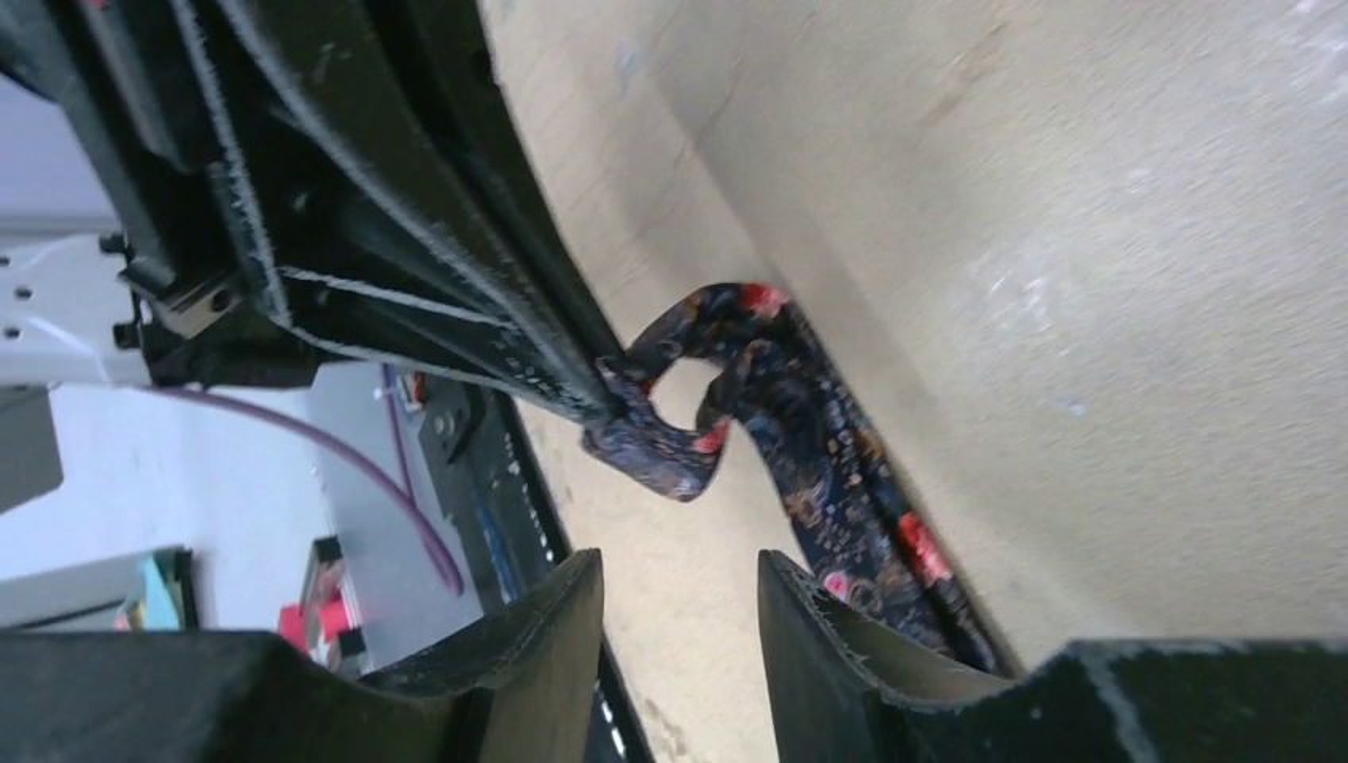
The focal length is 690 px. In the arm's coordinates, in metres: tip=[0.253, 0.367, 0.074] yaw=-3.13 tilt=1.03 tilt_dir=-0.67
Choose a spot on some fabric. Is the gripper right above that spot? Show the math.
Fabric: at (736, 326)
Where the gripper would land: (845, 505)
Gap right in the picture ≈ -0.032 m
Gap up in the picture ≈ 0.045 m
Picture right, in the arm's axes = (cos(yaw), sin(yaw)) = (cos(-3.13), sin(-3.13)) = (-1.000, -0.012)
Picture up, in the arm's axes = (-sin(yaw), cos(yaw)) = (0.012, -1.000)
Move = gap right × picture right + gap up × picture up = -0.032 × (-1.000, -0.012) + 0.045 × (0.012, -1.000) = (0.033, -0.045) m
Goal = tip + move = (0.253, 0.367) + (0.033, -0.045) = (0.286, 0.322) m
Distance to move = √(0.033² + (-0.045)²) = 0.056 m
Lined up (within 0.02 m)? 0.056 ≥ 0.02, so no
